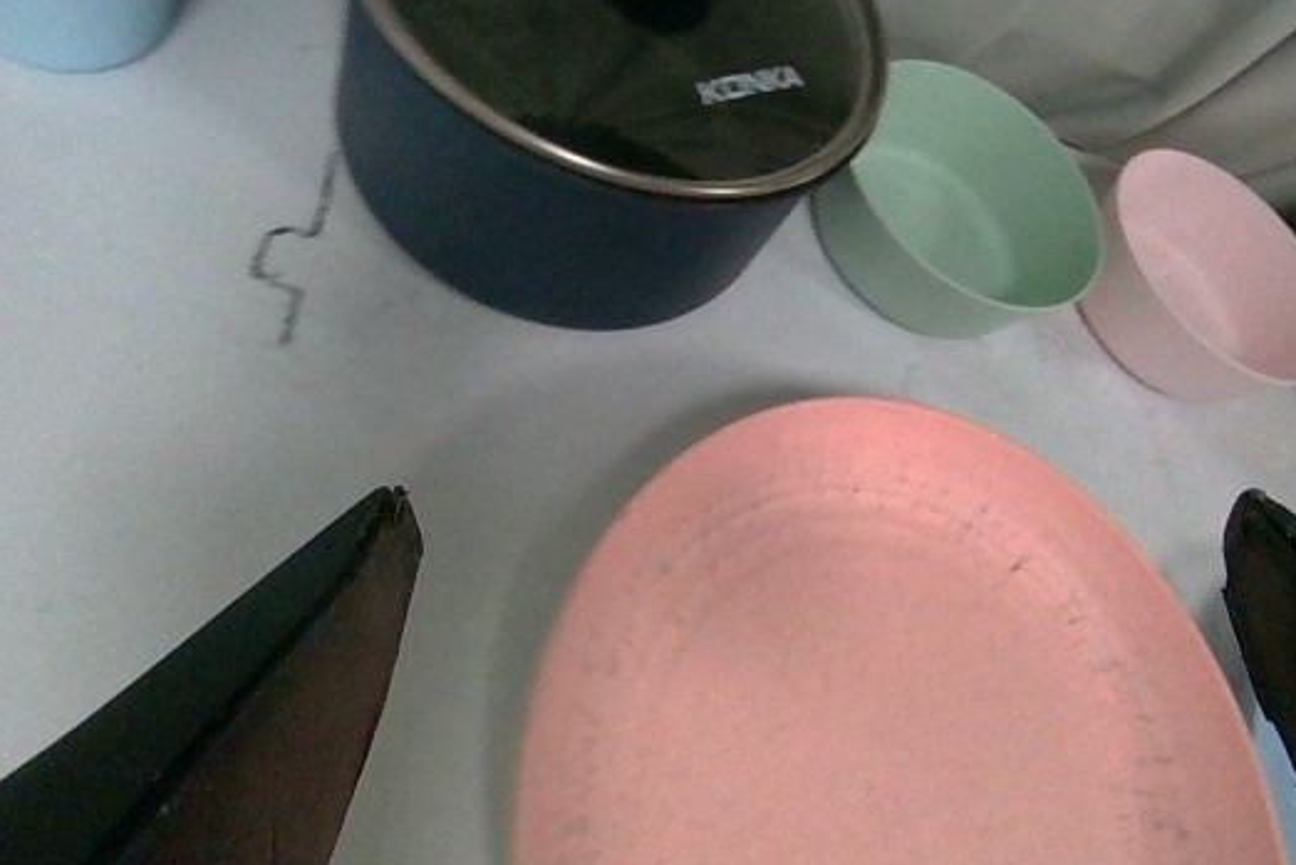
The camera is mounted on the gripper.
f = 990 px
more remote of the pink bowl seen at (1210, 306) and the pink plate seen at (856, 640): the pink bowl
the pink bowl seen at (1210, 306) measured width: 0.110 meters
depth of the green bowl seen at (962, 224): 0.425 meters
